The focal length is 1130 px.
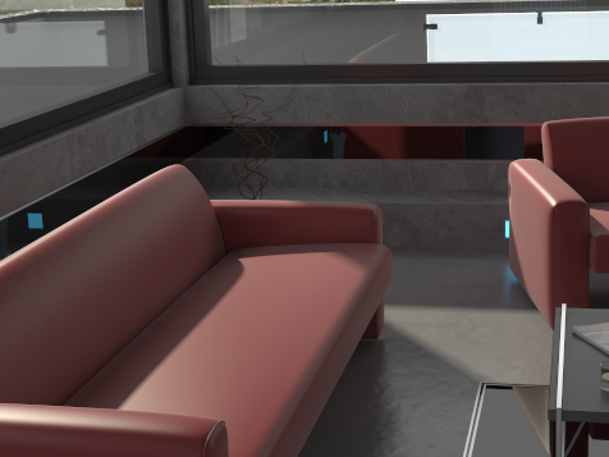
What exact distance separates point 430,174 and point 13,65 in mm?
2790

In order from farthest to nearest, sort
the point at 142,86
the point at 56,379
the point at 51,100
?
the point at 142,86
the point at 51,100
the point at 56,379

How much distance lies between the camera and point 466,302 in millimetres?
5939

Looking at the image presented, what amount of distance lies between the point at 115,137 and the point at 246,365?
2850mm

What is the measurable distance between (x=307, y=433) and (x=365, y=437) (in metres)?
0.83

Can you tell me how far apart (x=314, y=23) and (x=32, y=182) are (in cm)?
254

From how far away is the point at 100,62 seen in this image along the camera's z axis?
255 inches

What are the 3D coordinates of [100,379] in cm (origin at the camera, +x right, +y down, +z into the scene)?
(-68, 50, 387)

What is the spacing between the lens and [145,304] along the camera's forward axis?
444cm

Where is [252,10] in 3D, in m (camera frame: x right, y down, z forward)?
(-0.34, -1.42, 7.36)

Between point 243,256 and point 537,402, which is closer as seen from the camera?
point 537,402

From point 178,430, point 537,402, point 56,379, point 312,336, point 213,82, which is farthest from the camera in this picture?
point 213,82

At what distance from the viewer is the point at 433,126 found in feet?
23.2

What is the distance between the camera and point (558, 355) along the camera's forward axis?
403 cm

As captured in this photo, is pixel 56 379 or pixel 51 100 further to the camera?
pixel 51 100

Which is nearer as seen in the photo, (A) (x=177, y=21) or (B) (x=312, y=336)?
(B) (x=312, y=336)

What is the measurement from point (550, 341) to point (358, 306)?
1313 mm

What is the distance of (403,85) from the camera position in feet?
23.2

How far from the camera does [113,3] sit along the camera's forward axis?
6.63m

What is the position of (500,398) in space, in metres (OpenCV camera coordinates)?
(0.82, 0.71, 4.74)

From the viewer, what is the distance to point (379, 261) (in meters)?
4.98

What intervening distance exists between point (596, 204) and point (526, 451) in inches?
77.4

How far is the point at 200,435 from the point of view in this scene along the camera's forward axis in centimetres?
298
